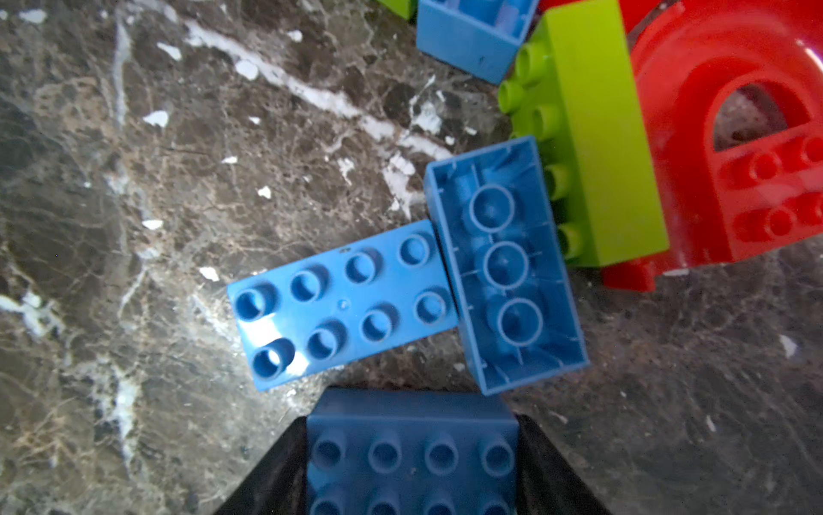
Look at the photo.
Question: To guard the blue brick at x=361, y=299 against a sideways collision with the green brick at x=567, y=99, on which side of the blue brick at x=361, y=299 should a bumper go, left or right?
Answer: Right

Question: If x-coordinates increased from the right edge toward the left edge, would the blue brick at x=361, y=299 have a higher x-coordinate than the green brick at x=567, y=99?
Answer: Yes

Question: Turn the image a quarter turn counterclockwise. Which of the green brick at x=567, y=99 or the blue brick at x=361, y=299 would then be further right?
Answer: The blue brick

